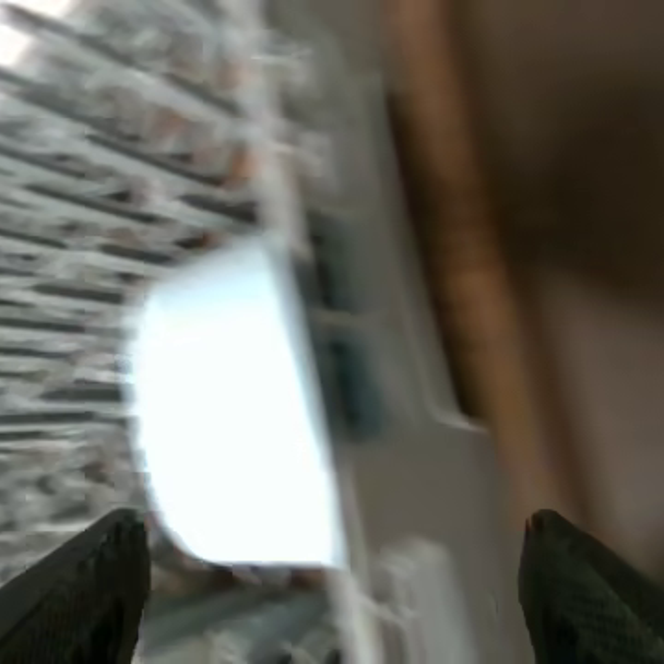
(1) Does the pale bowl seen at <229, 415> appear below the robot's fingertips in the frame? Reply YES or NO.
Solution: NO
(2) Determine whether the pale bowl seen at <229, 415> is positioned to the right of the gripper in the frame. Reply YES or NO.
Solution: NO
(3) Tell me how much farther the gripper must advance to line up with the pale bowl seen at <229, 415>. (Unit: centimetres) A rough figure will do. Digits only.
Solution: 6
